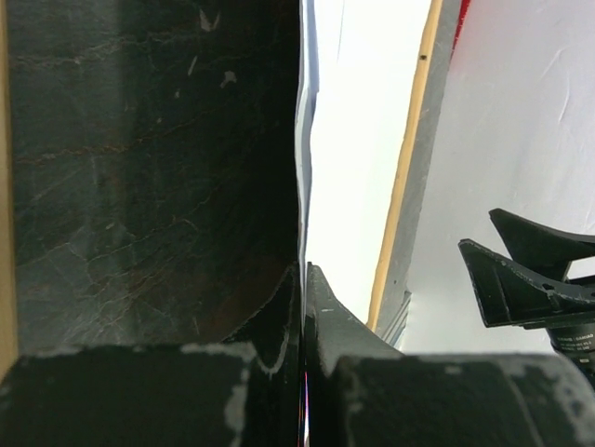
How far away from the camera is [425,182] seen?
622mm

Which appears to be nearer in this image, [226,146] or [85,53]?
[85,53]

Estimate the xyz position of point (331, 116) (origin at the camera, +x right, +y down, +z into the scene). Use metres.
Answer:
(0.023, -0.072, 0.273)

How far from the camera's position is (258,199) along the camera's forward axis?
217 mm

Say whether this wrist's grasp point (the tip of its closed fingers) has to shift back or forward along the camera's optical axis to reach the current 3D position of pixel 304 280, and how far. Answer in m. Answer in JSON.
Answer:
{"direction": "back", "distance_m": 0.023}

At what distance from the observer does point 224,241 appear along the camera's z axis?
0.198 m

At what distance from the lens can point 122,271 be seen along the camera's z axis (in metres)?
0.148

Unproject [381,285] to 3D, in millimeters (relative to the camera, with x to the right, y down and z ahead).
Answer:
(98, 72, 467)

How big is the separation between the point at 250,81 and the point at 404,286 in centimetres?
56.4

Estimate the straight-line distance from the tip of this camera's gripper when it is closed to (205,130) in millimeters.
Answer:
73

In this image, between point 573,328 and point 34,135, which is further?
point 573,328

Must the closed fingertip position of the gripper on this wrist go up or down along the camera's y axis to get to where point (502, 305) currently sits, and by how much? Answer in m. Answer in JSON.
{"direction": "down", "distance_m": 0.055}

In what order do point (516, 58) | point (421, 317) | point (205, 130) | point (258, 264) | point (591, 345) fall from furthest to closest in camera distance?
point (421, 317) → point (516, 58) → point (591, 345) → point (258, 264) → point (205, 130)

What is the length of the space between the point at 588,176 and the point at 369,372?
2.232 feet

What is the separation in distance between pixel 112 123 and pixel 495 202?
633 mm

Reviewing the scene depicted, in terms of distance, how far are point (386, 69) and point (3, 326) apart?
328 millimetres

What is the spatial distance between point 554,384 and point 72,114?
0.427ft

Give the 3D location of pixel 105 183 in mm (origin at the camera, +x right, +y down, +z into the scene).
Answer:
(-63, -13, 134)

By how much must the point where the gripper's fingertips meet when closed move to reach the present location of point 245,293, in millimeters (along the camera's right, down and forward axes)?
(-31, 21, 79)

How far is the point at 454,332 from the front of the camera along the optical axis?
738mm

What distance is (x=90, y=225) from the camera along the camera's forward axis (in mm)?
133

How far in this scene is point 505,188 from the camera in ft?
2.053

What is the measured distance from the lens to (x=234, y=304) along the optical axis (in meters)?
0.220

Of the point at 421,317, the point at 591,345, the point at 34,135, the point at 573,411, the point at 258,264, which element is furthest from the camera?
the point at 421,317

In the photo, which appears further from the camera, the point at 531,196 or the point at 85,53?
the point at 531,196

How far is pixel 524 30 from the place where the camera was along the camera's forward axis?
1.836ft
